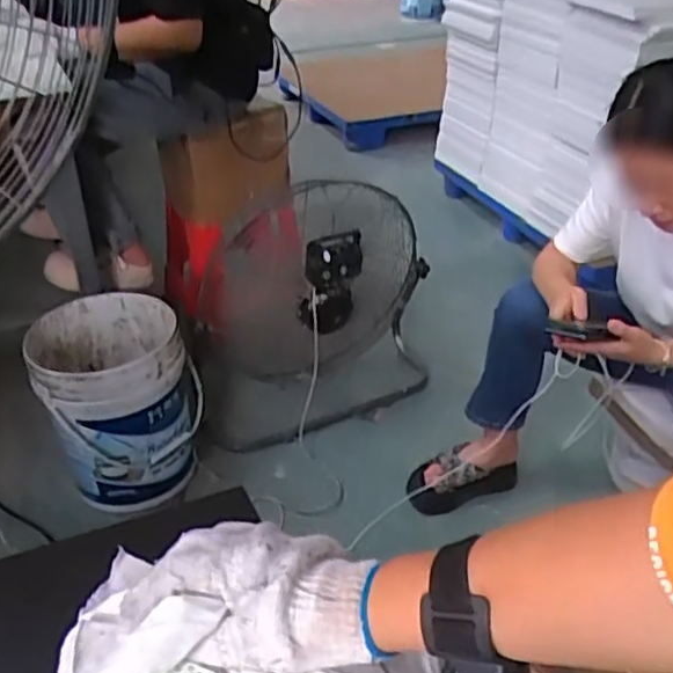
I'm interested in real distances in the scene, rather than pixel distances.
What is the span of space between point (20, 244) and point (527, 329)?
4.679 ft

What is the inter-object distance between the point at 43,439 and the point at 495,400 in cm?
119.9

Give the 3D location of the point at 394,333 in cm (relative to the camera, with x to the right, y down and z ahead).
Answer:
(16.6, -0.9, 222.0)

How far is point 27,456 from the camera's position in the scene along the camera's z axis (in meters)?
2.017

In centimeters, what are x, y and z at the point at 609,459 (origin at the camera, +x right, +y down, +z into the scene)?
(63.2, 28.4, 178.0)

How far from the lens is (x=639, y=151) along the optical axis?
1184 mm

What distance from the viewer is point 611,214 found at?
56.82 inches

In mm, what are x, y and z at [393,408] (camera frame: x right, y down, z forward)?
(157, 199, 2128)

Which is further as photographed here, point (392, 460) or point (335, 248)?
point (392, 460)

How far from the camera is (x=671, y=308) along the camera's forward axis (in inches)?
55.75

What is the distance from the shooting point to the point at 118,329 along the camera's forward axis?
72.25 inches

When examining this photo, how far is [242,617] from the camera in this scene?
15.89 inches

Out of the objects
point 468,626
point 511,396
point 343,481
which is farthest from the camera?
point 343,481

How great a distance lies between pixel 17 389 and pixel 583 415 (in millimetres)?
1419

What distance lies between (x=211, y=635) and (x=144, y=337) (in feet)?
4.990

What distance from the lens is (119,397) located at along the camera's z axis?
155.4 cm

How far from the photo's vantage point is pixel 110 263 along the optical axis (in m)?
2.083

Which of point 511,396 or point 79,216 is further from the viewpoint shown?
point 79,216

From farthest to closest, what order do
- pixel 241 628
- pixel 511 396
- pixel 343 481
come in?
1. pixel 343 481
2. pixel 511 396
3. pixel 241 628

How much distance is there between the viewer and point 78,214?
6.215 feet

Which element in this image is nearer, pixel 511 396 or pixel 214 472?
pixel 511 396

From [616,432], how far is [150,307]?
1102mm

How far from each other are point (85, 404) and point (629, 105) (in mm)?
1127
